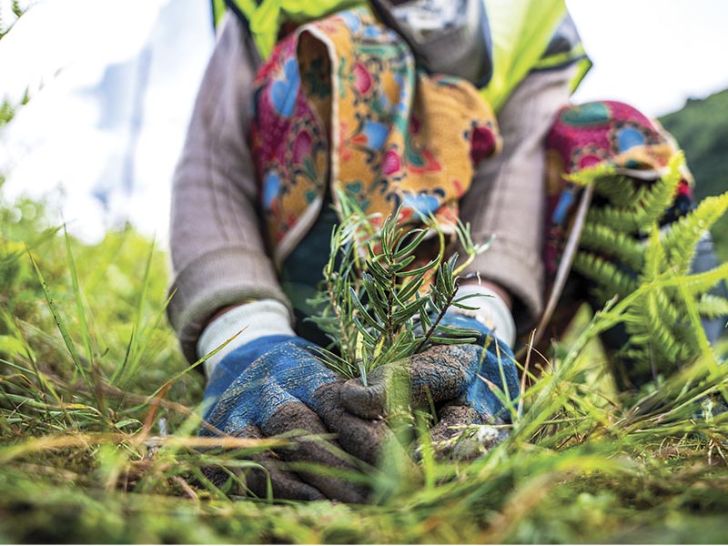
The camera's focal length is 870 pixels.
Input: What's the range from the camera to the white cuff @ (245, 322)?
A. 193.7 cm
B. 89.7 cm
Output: B
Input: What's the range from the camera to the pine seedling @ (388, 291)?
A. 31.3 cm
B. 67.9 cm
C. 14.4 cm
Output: B
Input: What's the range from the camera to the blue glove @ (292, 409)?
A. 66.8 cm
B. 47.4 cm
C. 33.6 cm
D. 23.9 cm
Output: A
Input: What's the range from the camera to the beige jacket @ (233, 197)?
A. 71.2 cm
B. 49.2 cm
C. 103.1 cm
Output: C
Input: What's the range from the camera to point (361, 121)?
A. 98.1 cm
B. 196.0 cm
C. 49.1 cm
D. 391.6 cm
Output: A
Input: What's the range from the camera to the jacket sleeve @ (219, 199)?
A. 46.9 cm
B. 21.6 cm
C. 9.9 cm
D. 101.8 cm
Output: D
